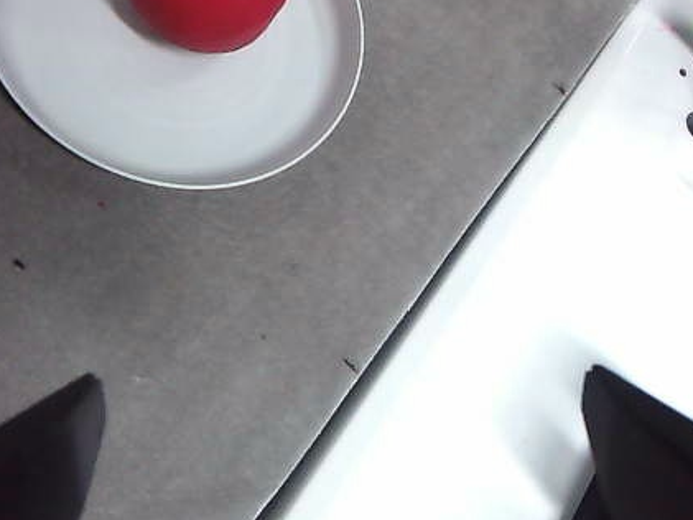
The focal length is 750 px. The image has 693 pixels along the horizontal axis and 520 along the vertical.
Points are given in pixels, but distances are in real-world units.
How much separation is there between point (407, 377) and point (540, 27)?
0.783 feet

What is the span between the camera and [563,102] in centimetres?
45.9

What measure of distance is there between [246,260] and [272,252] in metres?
0.014

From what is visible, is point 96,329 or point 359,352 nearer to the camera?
point 96,329

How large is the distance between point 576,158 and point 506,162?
1.98 inches

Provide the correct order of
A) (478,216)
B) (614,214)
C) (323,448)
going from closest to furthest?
(323,448) → (478,216) → (614,214)

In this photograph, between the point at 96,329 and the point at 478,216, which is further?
the point at 478,216

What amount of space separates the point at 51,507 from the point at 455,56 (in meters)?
0.377

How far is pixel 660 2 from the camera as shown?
0.503 metres

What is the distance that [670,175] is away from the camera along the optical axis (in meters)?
0.472

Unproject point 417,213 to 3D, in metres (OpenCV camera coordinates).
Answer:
(0.038, -0.025, 0.403)

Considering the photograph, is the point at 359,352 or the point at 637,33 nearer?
the point at 359,352

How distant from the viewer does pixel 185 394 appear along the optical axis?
0.341 meters

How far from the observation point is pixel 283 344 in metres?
0.362

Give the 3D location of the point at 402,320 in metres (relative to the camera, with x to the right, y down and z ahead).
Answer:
(0.029, 0.031, 0.390)

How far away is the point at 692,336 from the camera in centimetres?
45.2

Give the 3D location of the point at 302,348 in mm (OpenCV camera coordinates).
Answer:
(-22, 42, 365)

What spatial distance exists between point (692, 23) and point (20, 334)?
463 mm

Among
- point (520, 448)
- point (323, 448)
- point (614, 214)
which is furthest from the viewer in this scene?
point (614, 214)

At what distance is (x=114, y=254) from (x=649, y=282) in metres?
0.306

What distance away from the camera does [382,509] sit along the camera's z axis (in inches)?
14.30

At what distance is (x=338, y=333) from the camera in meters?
0.373

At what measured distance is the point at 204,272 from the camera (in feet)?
1.165
